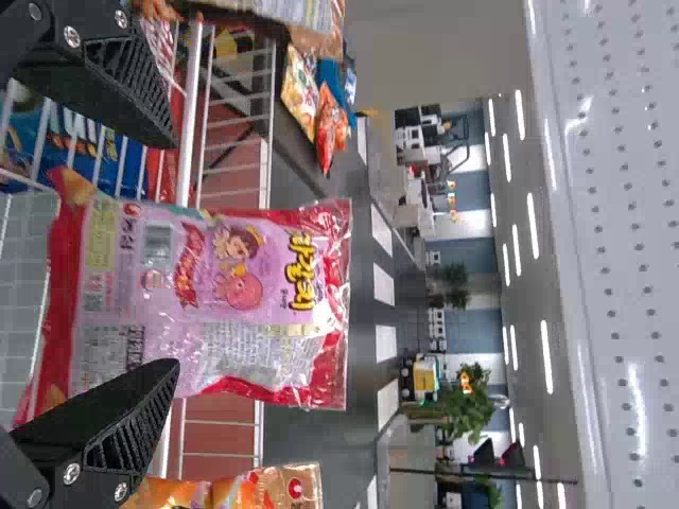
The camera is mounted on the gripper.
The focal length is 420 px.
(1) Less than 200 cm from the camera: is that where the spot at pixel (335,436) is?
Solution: no
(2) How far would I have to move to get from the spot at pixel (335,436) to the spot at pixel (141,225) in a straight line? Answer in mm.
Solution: Around 4186 mm, point to point.
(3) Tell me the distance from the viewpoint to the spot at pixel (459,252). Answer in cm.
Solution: 906.1 cm.
